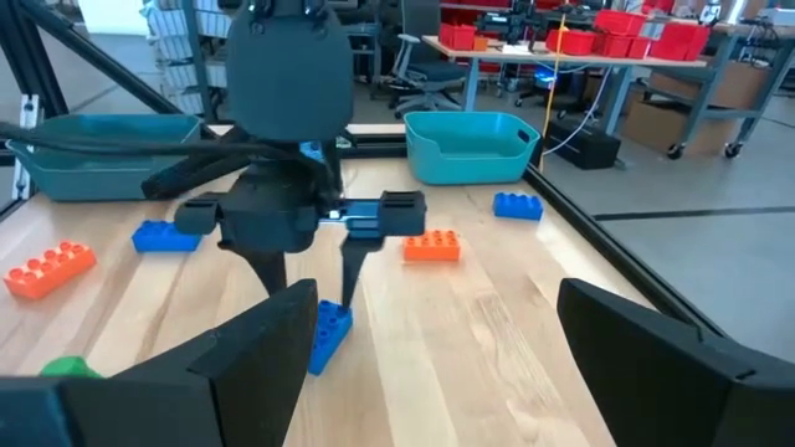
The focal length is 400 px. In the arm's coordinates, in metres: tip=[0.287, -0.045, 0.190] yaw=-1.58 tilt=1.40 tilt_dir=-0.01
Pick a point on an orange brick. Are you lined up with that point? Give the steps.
Orange brick: at (431, 247)
Spot straight below the gripper: below the image
Gap right in the image ≈ 0.030 m
Gap up in the image ≈ 0.287 m
Image right, in the arm's axes = (cos(yaw), sin(yaw)) = (cos(-1.58), sin(-1.58)) = (-0.009, -1.000)
Image up, in the arm's axes = (-sin(yaw), cos(yaw)) = (1.000, -0.009)
Move = gap right × image right + gap up × image up = 0.030 × (-0.009, -1.000) + 0.287 × (1.000, -0.009) = (0.287, -0.033) m
Target = tip + move = (0.287, -0.045) + (0.287, -0.033) = (0.574, -0.078) m
Distance to move = √(0.287² + (-0.033)²) = 0.289 m
Lined up (within 0.02 m)? 0.289 ≥ 0.02, so no
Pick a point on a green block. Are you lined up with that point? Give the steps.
Green block: at (70, 366)
Spot straight below the gripper: below the image
Gap right in the image ≈ -0.226 m
Gap up in the image ≈ 0.097 m
Image right, in the arm's axes = (cos(yaw), sin(yaw)) = (cos(-1.58), sin(-1.58)) = (-0.009, -1.000)
Image up, in the arm's axes = (-sin(yaw), cos(yaw)) = (1.000, -0.009)
Move = gap right × image right + gap up × image up = -0.226 × (-0.009, -1.000) + 0.097 × (1.000, -0.009) = (0.099, 0.225) m
Target = tip + move = (0.287, -0.045) + (0.099, 0.225) = (0.386, 0.180) m
Distance to move = √(0.099² + 0.225²) = 0.246 m
Lined up (within 0.02 m)? 0.246 ≥ 0.02, so no
